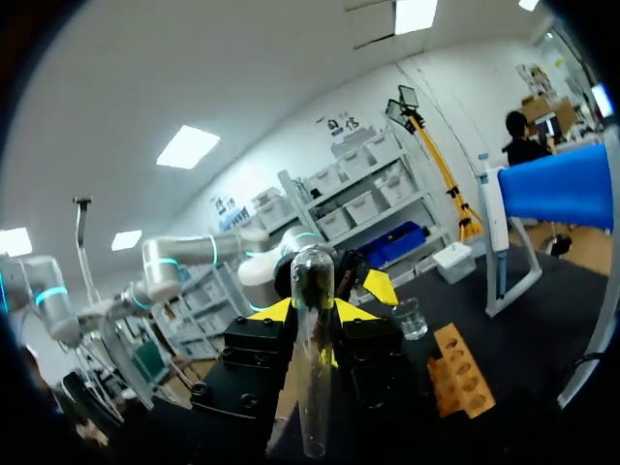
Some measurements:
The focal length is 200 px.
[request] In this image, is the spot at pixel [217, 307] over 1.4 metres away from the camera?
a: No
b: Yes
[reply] b
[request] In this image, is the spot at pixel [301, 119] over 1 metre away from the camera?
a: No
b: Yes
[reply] b
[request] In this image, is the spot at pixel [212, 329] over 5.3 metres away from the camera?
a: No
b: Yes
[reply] a
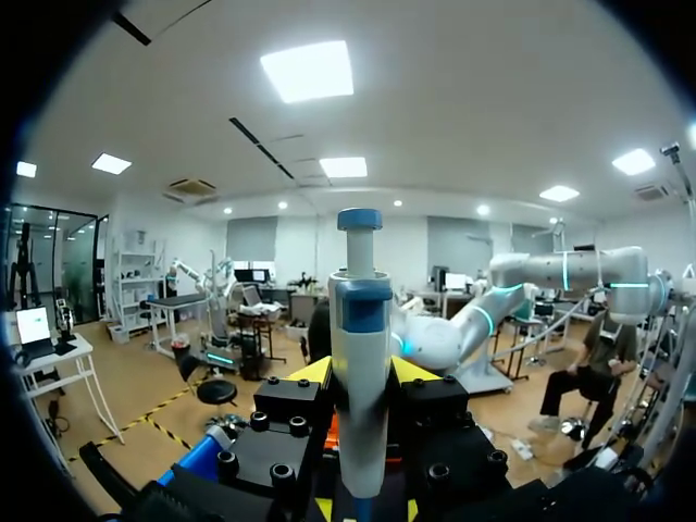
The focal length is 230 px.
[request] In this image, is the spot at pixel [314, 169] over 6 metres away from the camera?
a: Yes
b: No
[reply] b
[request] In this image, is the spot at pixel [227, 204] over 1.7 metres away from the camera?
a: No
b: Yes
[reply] b
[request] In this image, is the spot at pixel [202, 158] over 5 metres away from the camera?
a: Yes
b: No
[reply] b
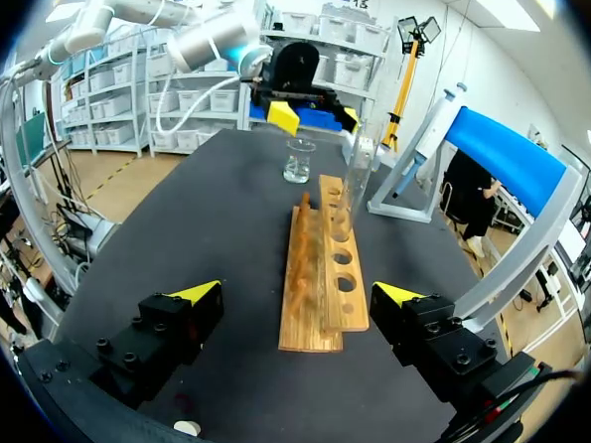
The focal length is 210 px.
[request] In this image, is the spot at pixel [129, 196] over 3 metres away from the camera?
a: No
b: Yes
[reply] a
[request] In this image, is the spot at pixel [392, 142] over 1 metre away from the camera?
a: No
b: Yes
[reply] b
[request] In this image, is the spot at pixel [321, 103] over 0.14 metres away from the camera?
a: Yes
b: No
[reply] a
